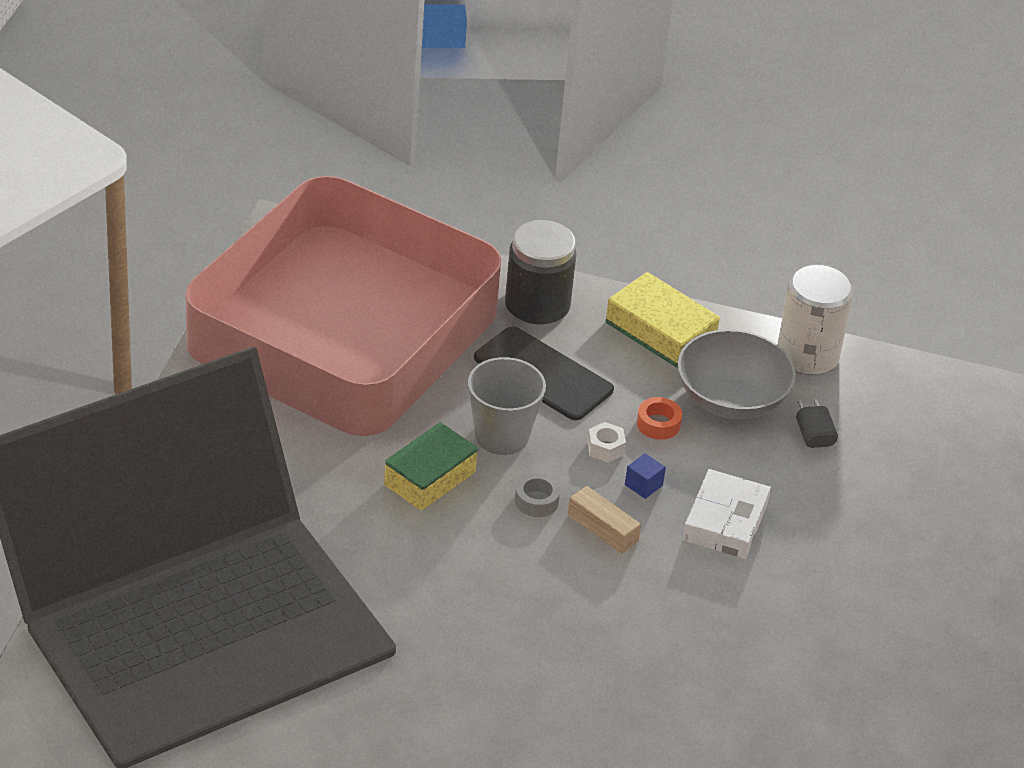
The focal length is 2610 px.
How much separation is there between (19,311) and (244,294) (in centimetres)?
126.4

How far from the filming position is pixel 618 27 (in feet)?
14.735

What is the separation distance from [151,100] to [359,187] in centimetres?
165.2

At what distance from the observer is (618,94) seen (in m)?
4.619

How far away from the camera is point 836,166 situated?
4.652 meters

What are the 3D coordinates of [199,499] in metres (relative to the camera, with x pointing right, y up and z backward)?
(-0.324, -0.120, -2.712)

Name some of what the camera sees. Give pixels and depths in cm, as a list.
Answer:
- phone (557, 371): 297.7 cm
- nut (605, 448): 287.3 cm

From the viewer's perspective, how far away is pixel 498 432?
285.1 centimetres

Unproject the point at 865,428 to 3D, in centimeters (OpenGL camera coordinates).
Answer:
(40.0, -5.0, -295.6)

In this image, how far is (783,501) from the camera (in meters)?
2.860

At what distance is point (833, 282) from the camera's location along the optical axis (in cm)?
297.0

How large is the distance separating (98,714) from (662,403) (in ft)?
2.463

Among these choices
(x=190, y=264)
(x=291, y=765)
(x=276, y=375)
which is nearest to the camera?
(x=291, y=765)

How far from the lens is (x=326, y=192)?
3.114 metres

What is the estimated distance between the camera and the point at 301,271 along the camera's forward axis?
10.114 feet

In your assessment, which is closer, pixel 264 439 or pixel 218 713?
pixel 218 713

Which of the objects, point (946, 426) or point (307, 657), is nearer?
point (307, 657)

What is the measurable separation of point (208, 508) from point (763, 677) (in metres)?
0.599
